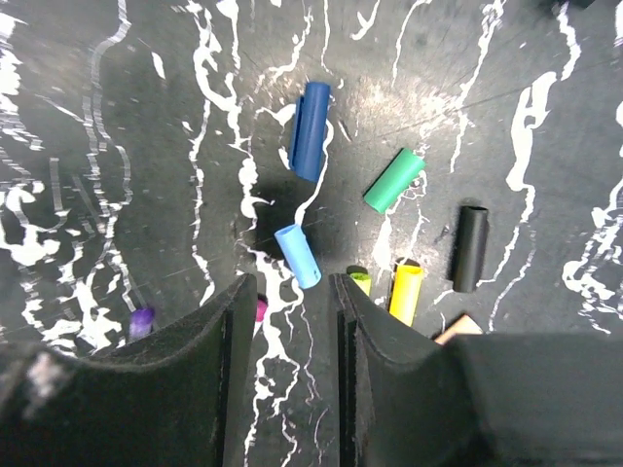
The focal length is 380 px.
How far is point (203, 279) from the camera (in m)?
0.198
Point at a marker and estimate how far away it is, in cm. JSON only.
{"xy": [312, 104], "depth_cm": 16.2}
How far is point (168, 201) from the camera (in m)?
0.186
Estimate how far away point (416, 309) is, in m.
0.201
